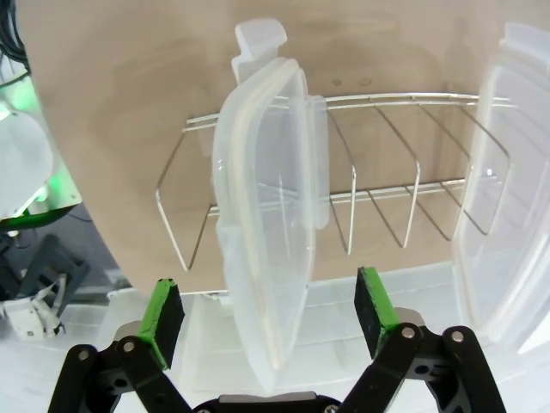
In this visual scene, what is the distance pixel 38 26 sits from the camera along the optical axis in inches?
7.07

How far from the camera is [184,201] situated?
0.959 ft

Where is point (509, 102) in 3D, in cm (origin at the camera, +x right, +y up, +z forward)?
(21.7, 10.3, 22.3)

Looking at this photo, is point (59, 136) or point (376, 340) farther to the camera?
point (59, 136)

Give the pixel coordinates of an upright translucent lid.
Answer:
(266, 197)

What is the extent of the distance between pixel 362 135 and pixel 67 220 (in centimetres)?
180.3

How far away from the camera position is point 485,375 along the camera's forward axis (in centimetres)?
7.1

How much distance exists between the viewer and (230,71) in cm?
22.3

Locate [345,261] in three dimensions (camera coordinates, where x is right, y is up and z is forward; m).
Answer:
(0.073, -0.054, 0.337)

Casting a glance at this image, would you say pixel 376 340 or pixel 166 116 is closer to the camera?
pixel 376 340

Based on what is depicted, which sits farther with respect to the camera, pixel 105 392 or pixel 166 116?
pixel 166 116

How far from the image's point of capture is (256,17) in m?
0.20

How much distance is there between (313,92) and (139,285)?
30.7 cm

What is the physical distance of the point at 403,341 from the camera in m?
0.09

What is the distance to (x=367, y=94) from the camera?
23.2cm

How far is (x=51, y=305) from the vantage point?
1.37 meters

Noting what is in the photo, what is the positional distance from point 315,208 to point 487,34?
0.23 m

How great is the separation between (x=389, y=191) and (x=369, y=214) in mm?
32
